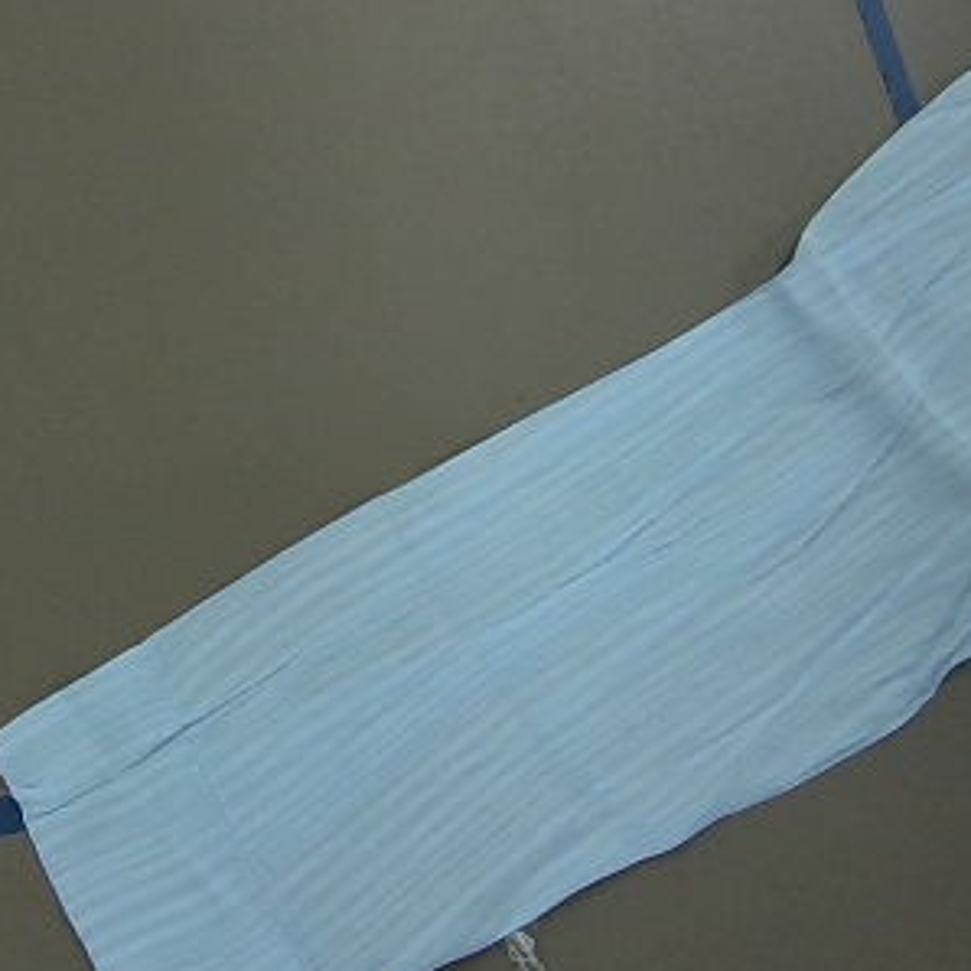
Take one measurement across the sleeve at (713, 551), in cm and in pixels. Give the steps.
Physical size ≈ 13.2 cm
Opposite edges: (595, 386), (854, 749)
Apparent size = √((854 - 595)² + (749 - 386)²) = 446 px
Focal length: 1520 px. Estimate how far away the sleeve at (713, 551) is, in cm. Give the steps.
Depth = focal length × physical size / apparent size = 1520 × 13.2 / 446 = 45.0 cm
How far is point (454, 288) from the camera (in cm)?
46.8
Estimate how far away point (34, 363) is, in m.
0.437
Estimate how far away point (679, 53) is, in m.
0.506
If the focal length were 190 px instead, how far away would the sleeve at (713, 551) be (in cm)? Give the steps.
Depth = focal length × physical size / apparent size = 190 × 13.2 / 446 = 5.6 cm
